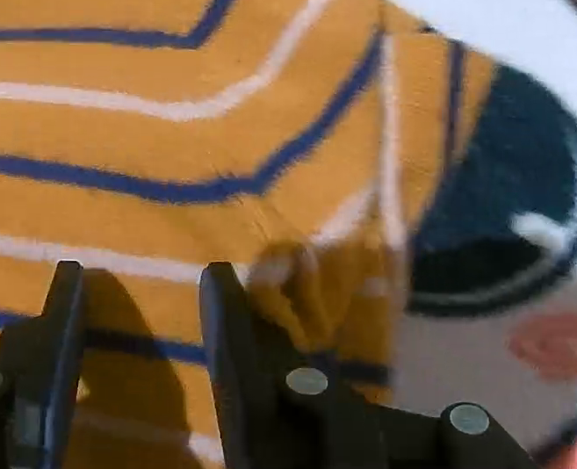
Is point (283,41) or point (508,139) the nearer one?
I'd say point (283,41).
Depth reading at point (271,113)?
It's roughly 124 mm from the lens.
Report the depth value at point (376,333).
Roughly 125 mm from the viewpoint.
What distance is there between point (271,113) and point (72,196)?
Around 51 mm.
